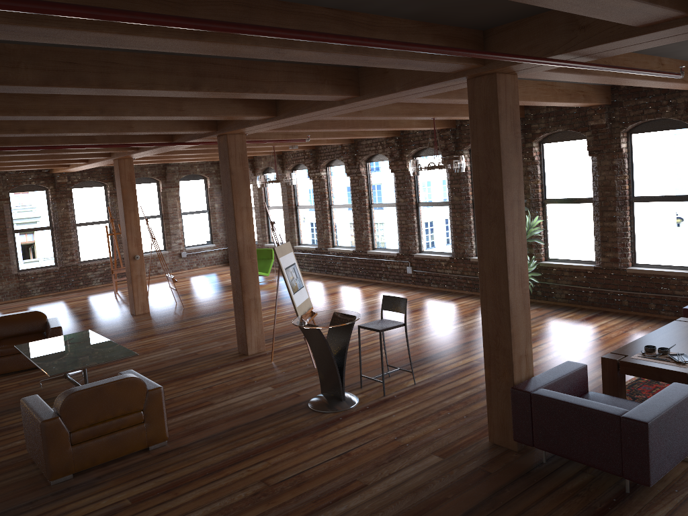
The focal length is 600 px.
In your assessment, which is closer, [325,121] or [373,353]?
[373,353]

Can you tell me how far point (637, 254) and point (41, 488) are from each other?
8157mm

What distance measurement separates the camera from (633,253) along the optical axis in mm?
8939

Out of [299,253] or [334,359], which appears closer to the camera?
[334,359]

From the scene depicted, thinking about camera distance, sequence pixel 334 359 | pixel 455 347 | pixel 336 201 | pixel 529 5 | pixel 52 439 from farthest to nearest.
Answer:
1. pixel 336 201
2. pixel 455 347
3. pixel 334 359
4. pixel 52 439
5. pixel 529 5

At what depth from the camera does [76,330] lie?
35.6ft

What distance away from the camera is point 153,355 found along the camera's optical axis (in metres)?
8.73

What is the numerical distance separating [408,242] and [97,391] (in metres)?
8.08

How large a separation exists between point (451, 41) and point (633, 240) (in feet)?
19.7

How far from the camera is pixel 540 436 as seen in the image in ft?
15.0

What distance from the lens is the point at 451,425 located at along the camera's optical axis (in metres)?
5.52

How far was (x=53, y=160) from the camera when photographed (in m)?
11.0

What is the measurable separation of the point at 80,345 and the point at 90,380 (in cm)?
67

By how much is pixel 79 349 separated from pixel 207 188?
36.8ft

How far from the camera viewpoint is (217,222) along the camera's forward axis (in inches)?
714

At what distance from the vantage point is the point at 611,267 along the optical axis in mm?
9073

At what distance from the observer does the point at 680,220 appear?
27.5ft

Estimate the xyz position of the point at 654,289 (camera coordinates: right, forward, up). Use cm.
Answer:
(449, 860, -85)

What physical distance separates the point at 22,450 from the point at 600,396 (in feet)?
17.6

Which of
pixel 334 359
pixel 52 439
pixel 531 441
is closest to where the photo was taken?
pixel 531 441

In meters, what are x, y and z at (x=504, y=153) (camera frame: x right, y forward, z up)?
(1.28, 4.73, 0.61)

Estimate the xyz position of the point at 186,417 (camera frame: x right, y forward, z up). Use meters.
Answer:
(-1.65, 6.24, -1.96)

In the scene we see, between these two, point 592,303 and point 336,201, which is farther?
point 336,201
